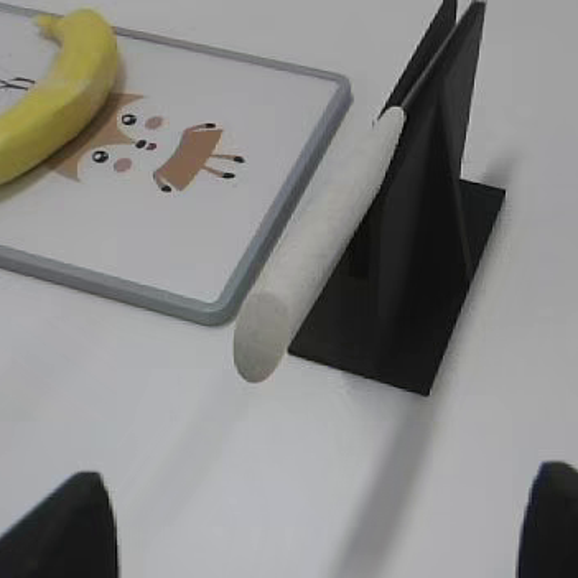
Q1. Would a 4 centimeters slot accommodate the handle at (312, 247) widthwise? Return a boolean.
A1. True

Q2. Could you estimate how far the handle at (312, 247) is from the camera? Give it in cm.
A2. ~26.8 centimeters

